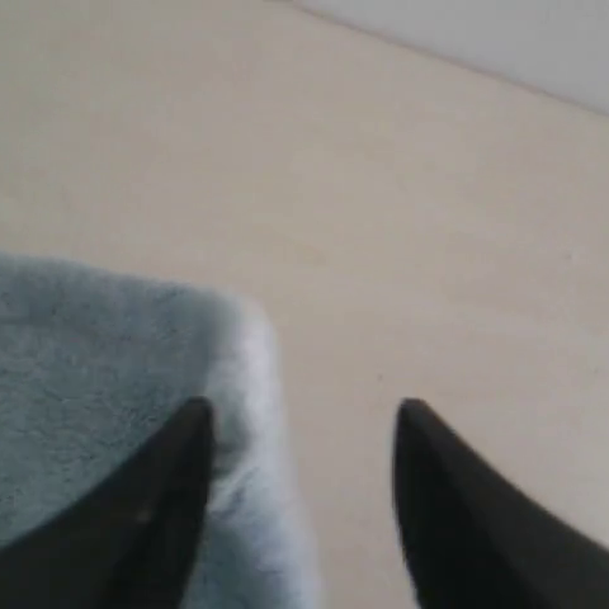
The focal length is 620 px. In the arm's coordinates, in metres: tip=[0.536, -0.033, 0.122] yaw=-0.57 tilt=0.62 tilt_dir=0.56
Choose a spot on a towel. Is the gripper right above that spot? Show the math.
Towel: at (47, 368)
Where the gripper would land: (207, 420)
Offset right in the picture ≈ -0.056 m
Offset up in the picture ≈ 0.017 m
Picture right, in the arm's axes = (cos(yaw), sin(yaw)) = (cos(-0.57), sin(-0.57)) = (0.842, -0.540)
Picture up, in the arm's axes = (-sin(yaw), cos(yaw)) = (0.540, 0.842)
Move = offset right × picture right + offset up × picture up = -0.056 × (0.842, -0.540) + 0.017 × (0.540, 0.842) = (-0.038, 0.045) m
Target = tip + move = (0.536, -0.033) + (-0.038, 0.045) = (0.498, 0.012) m
Length of the move = √((-0.038)² + 0.045²) = 0.059 m
Lined up (within 0.02 m)? 0.059 ≥ 0.02, so no
